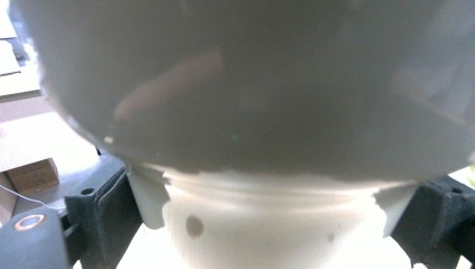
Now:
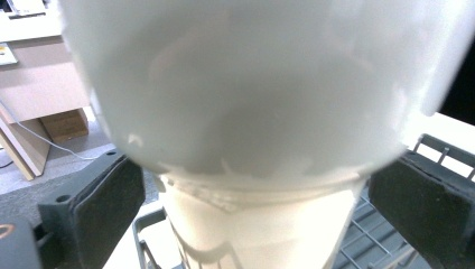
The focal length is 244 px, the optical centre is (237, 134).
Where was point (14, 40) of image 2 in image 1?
out of view
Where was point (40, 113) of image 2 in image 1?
[10, 165]
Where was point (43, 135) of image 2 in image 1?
[9, 188]
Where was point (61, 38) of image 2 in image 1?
[39, 92]
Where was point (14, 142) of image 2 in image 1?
out of view
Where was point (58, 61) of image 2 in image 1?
[33, 113]
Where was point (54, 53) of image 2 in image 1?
[29, 106]
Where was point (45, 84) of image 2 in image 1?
[18, 136]
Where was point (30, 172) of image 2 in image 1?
out of view
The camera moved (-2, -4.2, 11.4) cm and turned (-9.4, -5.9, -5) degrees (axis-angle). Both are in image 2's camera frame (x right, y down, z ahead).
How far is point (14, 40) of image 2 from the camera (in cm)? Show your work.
Same point in image 1: out of view, so can't triangulate
Estimated depth ≈ 101.7 cm
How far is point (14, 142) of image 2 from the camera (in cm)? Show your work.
Same point in image 1: out of view, so can't triangulate
Estimated depth ≈ 119.2 cm
